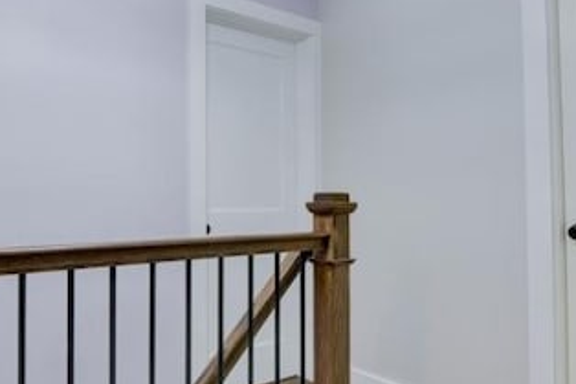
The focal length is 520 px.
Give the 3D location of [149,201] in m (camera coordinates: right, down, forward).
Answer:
(-0.65, 0.04, 2.32)

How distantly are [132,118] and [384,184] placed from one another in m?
1.29

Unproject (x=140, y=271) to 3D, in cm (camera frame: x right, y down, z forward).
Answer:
(-67, 35, 225)

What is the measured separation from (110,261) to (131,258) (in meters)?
0.06

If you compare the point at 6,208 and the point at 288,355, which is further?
the point at 288,355

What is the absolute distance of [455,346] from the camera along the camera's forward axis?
242cm

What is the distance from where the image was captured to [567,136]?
7.01 feet

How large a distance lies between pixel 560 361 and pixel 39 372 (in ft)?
6.61

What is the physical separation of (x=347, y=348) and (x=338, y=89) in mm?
1609

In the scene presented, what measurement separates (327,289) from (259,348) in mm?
1265

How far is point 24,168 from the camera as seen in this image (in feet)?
6.43

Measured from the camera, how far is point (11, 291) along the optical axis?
1922mm

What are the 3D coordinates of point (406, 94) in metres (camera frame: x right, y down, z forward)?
(0.54, -0.47, 2.63)

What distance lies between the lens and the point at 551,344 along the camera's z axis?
83.7 inches

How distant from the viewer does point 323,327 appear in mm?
1743

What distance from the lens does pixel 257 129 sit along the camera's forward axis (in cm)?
293

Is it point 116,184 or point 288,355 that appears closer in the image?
point 116,184

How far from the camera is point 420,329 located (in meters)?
2.55

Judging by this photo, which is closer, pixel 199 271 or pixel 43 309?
pixel 43 309

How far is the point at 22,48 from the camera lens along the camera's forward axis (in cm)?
195

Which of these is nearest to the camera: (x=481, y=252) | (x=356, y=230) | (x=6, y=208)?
(x=6, y=208)

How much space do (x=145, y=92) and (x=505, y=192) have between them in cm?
158

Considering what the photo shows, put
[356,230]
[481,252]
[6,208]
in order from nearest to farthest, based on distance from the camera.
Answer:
[6,208]
[481,252]
[356,230]
